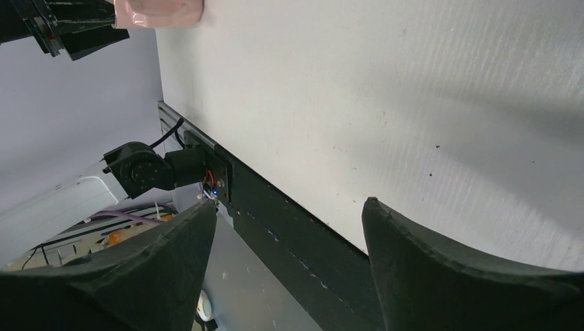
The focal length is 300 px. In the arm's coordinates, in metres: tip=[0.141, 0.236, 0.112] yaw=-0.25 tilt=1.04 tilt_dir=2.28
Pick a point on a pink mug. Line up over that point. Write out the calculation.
Pink mug: at (153, 14)
Spot straight below the gripper: (407, 164)
Offset right in the image ~ -0.320 m
Offset up in the image ~ 0.120 m
Image right, in the arm's axes = (cos(yaw), sin(yaw)) = (cos(-0.25), sin(-0.25)) = (0.969, -0.247)
Image up, in the arm's axes = (-sin(yaw), cos(yaw)) = (0.247, 0.969)
Move = offset right * image right + offset up * image up = -0.320 * (0.969, -0.247) + 0.120 * (0.247, 0.969) = (-0.280, 0.195) m
Goal = tip + move = (0.141, 0.236) + (-0.280, 0.195) = (-0.139, 0.431) m
Distance to move = sqrt((-0.280)**2 + 0.195**2) = 0.341 m
Lined up already (within 0.02 m)? 0.341 >= 0.02, so no
